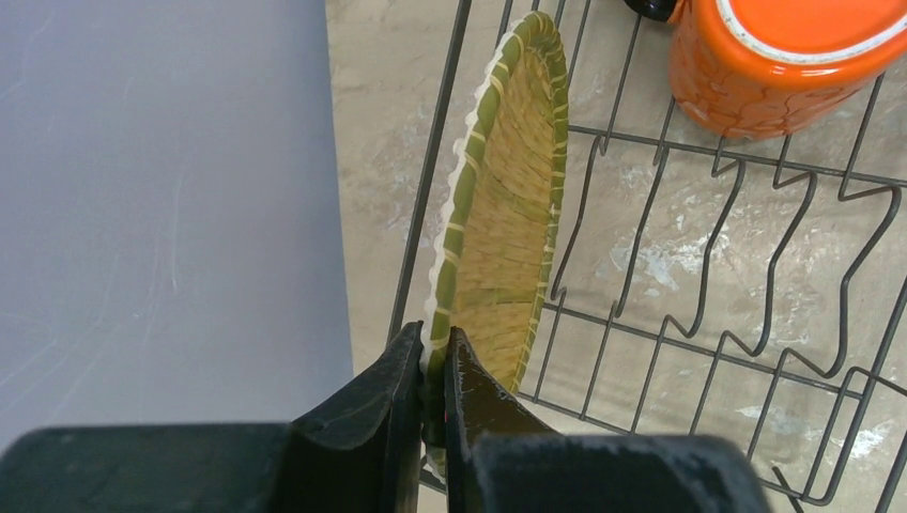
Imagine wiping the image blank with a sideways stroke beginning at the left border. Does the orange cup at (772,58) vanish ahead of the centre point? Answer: No.
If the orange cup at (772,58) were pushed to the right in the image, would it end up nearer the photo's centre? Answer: No.
